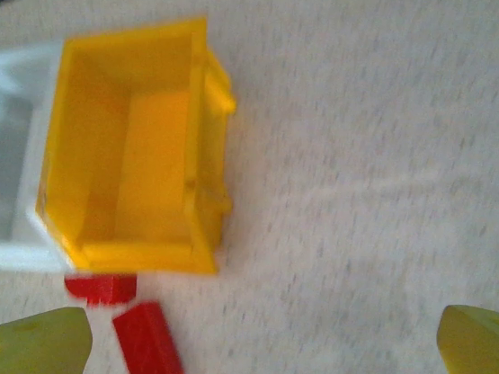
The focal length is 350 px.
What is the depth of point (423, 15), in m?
0.285
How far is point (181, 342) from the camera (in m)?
0.279
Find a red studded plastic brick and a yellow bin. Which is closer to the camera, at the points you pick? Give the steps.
Red studded plastic brick: pixel (147, 344), depth ~ 26.1 cm
Yellow bin: pixel (133, 198), depth ~ 31.4 cm
Compare the depths: 26.1 < 31.4
Closer: red studded plastic brick
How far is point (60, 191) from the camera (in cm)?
25.4
